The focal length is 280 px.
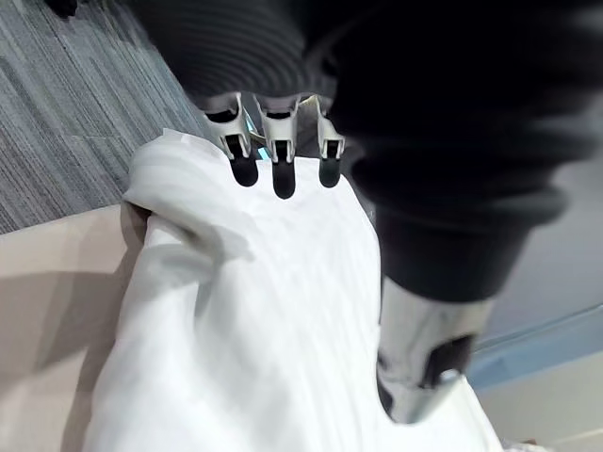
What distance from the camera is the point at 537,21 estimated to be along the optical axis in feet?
0.127

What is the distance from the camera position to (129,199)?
0.558 ft

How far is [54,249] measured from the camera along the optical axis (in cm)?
12.2

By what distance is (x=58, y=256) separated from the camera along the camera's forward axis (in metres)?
0.122

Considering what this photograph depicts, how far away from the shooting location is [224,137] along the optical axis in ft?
0.470

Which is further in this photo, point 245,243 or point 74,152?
point 74,152

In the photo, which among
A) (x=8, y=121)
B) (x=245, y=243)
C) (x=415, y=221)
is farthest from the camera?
(x=8, y=121)

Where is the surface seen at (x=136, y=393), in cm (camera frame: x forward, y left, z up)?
(9.8, 6.0, -5.5)

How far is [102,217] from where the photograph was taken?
0.148 metres

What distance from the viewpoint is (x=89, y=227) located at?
0.140 metres

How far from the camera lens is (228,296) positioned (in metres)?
0.160

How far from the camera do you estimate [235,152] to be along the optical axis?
15.2 cm

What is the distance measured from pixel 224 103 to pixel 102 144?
1190mm

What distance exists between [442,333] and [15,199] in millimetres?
963

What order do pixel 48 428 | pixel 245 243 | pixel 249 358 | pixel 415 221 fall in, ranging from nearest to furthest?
pixel 415 221 < pixel 48 428 < pixel 249 358 < pixel 245 243

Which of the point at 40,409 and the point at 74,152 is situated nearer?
the point at 40,409

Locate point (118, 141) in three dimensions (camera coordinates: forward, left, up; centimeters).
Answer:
(109.6, 73.5, 35.7)

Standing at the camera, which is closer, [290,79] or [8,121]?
[290,79]

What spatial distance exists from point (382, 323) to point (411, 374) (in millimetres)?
13

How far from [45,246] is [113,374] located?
64 millimetres

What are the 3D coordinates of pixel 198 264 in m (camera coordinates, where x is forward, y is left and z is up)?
(0.159, 0.062, -0.017)

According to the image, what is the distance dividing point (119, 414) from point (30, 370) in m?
0.033

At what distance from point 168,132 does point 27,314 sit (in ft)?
0.627
